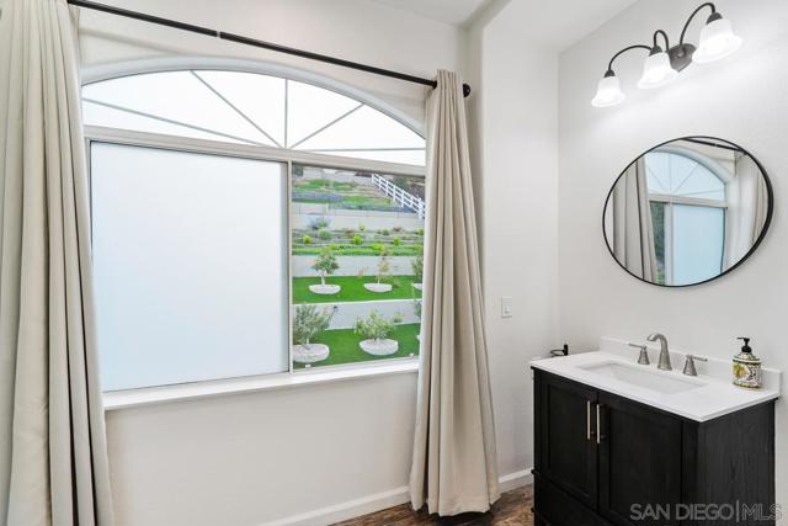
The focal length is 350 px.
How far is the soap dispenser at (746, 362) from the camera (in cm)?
140.9
